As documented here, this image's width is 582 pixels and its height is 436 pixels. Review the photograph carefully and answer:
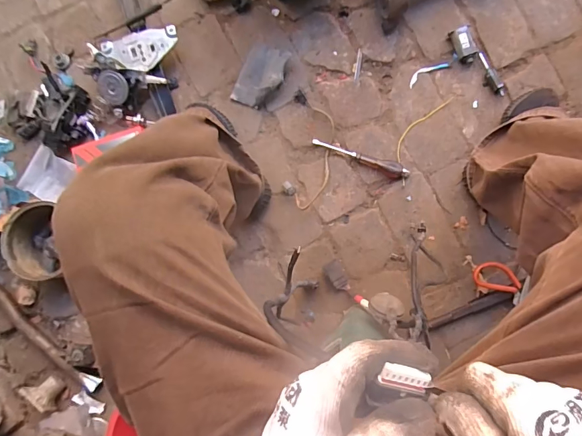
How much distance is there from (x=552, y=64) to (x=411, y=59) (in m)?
0.288

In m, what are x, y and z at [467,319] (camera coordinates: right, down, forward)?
(0.356, 0.203, 0.787)

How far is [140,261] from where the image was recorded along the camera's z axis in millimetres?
371

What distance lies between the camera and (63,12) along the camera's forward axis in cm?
95.9

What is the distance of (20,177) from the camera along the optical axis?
951mm

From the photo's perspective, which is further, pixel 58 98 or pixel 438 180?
pixel 58 98

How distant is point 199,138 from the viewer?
0.633m

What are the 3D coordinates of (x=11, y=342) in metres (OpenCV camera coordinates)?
(-0.585, 0.261, 0.915)

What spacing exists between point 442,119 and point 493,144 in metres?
0.141

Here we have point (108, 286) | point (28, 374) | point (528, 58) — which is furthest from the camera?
point (28, 374)

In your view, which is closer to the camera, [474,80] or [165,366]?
[165,366]

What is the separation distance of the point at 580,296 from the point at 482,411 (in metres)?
0.214

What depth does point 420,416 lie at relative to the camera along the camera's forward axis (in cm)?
22.1

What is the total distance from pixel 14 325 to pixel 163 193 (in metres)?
0.697

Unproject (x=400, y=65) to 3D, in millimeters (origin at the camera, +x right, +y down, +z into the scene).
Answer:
(236, -326, 828)

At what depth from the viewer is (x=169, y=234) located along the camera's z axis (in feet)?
1.305

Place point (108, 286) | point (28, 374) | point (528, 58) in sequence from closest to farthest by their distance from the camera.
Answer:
point (108, 286)
point (528, 58)
point (28, 374)

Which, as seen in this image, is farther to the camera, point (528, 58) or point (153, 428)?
point (528, 58)

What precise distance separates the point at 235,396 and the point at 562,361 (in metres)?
0.299

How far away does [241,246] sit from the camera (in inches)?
34.09

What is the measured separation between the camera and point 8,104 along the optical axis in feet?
3.115

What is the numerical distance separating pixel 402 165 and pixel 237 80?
399 mm

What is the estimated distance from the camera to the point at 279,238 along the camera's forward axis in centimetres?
86.0
